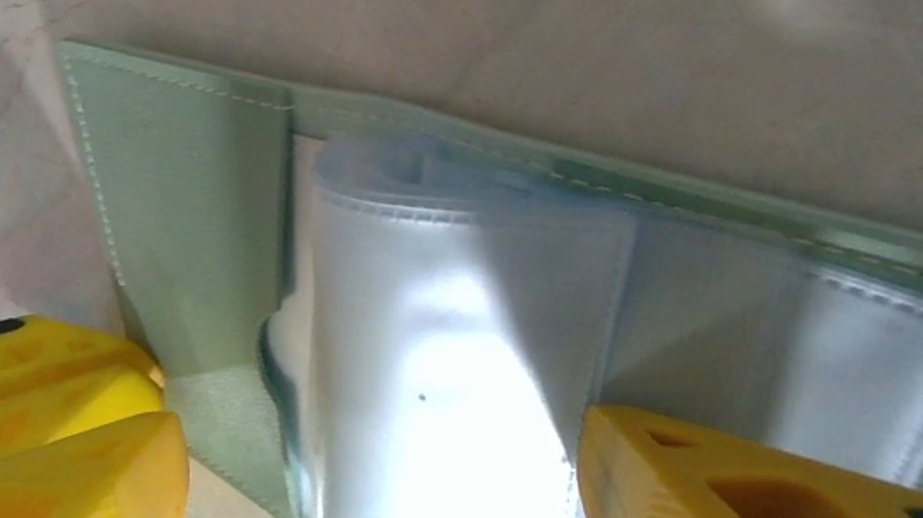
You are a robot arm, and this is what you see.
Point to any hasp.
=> Not in this picture
